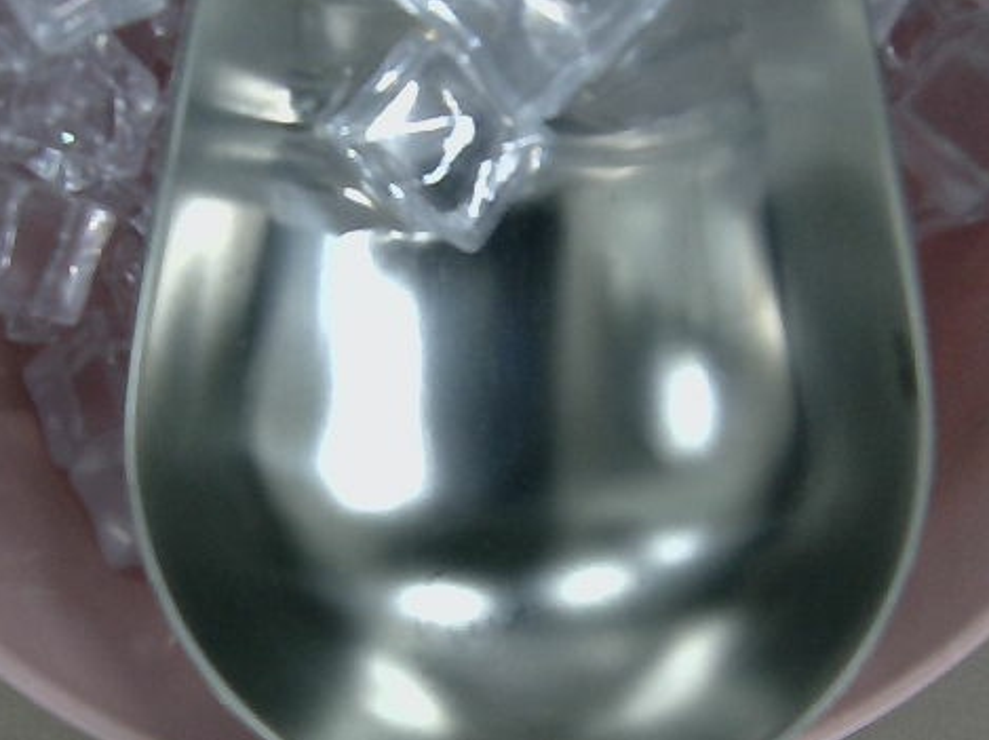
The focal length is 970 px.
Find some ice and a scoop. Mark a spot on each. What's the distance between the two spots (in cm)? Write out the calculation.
Ice: pixel (471, 167), depth: about 14.0 cm
Scoop: pixel (528, 526), depth: about 13.5 cm
Gap in the image plane: about 5.2 cm
Depth gap = 14.0 - 13.5 = 0.5 cm
Straight-line distance = sqrt(gap in the image plane^2 + depth gap^2) = sqrt(5.2^2 + 0.5^2) = 5.2 cm
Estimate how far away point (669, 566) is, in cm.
13.2
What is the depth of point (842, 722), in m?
0.135
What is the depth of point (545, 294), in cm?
14.2
